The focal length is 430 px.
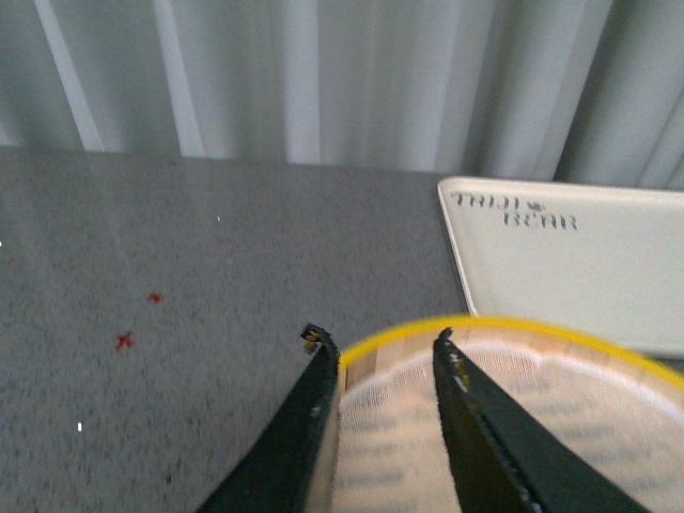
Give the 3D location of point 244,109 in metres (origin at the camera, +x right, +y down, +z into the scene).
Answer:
(-0.124, -0.196, 0.544)

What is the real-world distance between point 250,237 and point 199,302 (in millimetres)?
109

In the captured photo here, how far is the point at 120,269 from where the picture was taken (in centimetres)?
36.1

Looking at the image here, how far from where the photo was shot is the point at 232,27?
1.576ft

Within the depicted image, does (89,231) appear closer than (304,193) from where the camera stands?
Yes

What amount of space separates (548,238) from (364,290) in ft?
0.74

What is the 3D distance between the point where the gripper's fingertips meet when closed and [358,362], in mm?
110

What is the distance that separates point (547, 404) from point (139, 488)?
20.6 cm

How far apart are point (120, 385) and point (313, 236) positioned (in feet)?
0.73

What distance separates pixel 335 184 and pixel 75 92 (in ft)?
1.14

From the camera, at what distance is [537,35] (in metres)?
0.45

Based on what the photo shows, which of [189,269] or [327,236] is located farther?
[327,236]

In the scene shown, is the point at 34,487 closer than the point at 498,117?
Yes

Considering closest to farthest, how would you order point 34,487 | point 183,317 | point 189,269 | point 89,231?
1. point 34,487
2. point 183,317
3. point 189,269
4. point 89,231

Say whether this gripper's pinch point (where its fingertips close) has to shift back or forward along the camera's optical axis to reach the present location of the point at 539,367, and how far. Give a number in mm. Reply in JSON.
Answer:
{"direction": "forward", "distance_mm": 115}

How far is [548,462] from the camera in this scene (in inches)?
2.48

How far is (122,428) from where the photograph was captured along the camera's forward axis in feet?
0.76

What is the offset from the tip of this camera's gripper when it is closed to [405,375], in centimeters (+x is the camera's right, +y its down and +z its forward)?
(2.4, 3.7, 12.0)

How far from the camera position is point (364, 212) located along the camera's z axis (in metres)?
0.48

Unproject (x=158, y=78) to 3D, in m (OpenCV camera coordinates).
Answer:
(-0.224, -0.225, 0.518)

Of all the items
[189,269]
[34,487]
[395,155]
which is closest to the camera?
[34,487]

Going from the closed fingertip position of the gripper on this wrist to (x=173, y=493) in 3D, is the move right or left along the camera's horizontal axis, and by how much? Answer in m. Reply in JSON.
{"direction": "left", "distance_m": 0.090}

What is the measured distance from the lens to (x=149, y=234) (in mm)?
415

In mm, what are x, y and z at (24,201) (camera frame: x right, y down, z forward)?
(-347, -67, 462)

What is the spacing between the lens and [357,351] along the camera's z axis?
0.676 ft

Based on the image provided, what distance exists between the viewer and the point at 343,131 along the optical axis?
55.1 cm

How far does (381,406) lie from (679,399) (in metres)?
0.14
